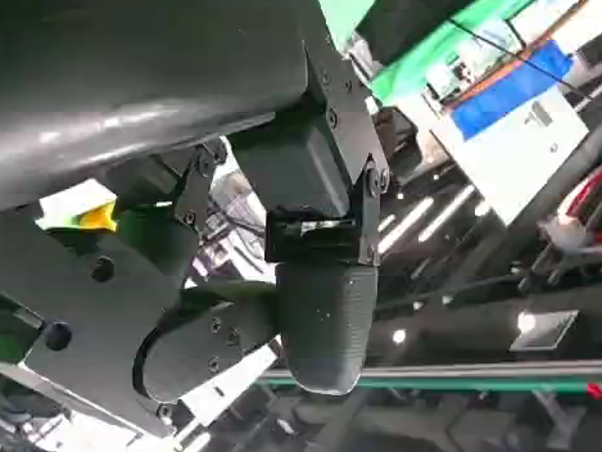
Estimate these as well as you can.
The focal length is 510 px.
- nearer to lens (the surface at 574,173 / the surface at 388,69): surface at 388,69
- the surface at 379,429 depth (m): 4.194
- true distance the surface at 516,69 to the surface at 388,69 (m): 0.253
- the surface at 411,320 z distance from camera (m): 4.916
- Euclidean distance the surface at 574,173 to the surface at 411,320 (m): 2.232
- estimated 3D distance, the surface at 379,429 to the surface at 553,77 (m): 3.807
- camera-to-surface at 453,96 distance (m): 1.100
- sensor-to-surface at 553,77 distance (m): 0.965
